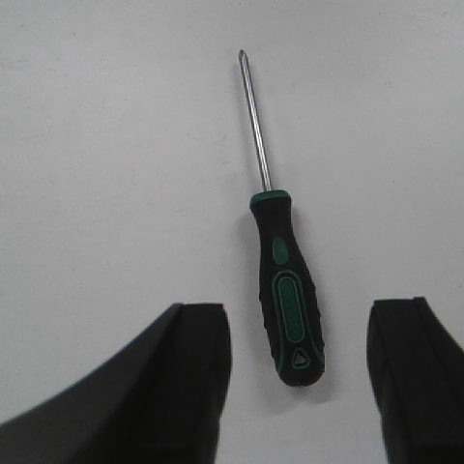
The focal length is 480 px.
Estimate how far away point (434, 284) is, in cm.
29.4
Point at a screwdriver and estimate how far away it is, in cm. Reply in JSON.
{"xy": [291, 313], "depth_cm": 25.5}
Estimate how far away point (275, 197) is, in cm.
27.6
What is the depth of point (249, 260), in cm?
29.2
